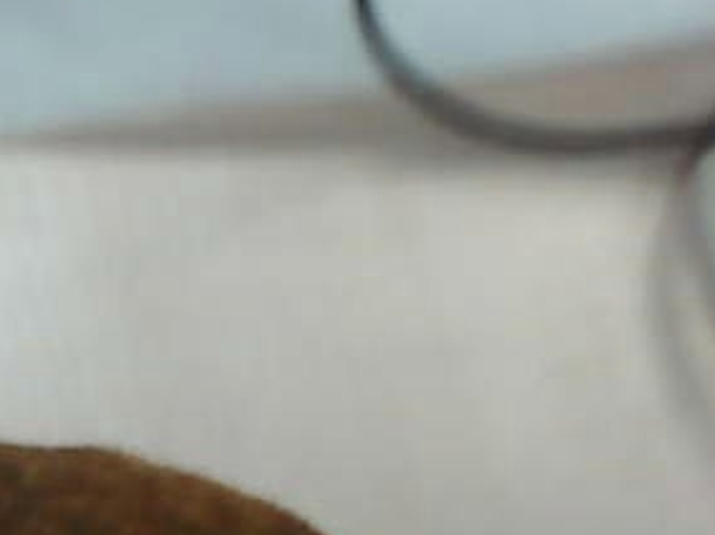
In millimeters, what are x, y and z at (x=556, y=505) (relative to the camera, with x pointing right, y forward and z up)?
(33, 198, -40)

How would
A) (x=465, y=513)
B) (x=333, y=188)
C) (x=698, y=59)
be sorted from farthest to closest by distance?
(x=698, y=59) → (x=333, y=188) → (x=465, y=513)

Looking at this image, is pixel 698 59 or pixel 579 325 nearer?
pixel 579 325

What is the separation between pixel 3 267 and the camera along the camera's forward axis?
0.197 meters

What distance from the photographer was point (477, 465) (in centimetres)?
19.9

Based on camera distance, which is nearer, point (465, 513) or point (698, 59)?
point (465, 513)

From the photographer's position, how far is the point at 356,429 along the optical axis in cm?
19.7

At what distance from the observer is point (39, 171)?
0.676ft

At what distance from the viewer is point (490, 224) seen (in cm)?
22.0

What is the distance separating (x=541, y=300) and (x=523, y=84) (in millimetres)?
46

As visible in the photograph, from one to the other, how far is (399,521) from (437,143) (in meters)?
0.074

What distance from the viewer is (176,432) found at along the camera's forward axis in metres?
0.190

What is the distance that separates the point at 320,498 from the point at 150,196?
63mm

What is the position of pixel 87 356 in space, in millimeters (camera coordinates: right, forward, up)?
(-46, 193, -15)

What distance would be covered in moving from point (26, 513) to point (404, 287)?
0.425 feet

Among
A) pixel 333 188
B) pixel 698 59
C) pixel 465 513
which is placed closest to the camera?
pixel 465 513

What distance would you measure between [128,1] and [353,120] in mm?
49

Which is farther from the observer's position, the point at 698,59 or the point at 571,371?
the point at 698,59

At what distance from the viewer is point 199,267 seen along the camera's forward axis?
20.4 centimetres

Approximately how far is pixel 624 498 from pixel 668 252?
0.162 feet

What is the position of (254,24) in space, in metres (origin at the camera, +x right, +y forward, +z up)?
(-0.019, 0.209, 0.044)

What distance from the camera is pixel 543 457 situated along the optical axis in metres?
0.202

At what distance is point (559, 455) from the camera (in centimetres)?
20.2
